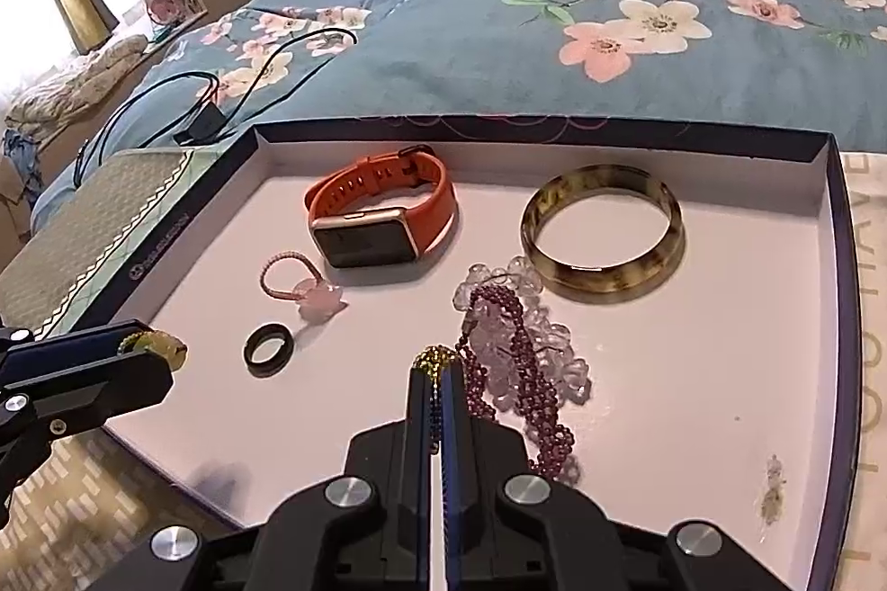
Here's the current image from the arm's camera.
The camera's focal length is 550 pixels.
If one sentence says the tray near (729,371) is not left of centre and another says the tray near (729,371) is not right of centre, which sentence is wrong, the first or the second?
the second
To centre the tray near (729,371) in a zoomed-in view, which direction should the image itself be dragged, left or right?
left
